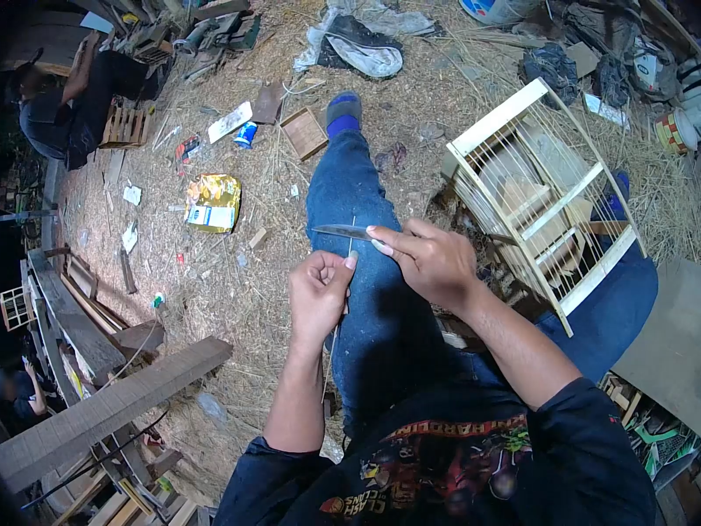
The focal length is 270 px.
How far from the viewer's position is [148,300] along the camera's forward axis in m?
1.11

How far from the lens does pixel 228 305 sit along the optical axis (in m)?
0.96

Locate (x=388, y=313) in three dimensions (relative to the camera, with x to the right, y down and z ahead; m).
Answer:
(0.054, 0.073, 0.385)

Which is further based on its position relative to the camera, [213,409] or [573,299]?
[213,409]

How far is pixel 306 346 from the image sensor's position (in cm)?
32.6

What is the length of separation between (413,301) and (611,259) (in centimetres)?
34.6

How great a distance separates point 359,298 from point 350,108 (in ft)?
2.04

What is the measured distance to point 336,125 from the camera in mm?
703

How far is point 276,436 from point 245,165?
881 millimetres

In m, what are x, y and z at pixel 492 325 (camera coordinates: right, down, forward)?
(0.172, 0.075, 0.290)

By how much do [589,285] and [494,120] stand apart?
0.936 ft

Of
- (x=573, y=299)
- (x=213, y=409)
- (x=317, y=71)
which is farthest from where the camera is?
(x=213, y=409)

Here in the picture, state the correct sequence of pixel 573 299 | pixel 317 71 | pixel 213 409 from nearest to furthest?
pixel 573 299
pixel 317 71
pixel 213 409

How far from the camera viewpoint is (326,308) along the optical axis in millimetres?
319

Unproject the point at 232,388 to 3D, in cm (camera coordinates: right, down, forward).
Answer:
(-50.2, 52.2, 97.5)

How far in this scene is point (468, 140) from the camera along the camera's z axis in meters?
0.32

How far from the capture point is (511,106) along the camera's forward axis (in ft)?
0.95

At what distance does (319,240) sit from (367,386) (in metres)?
0.24

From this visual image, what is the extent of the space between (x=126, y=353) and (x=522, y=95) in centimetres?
142.1

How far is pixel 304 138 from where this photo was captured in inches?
32.22

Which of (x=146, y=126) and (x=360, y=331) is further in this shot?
(x=146, y=126)

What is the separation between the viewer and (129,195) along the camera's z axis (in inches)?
43.54

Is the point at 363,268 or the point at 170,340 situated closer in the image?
the point at 363,268
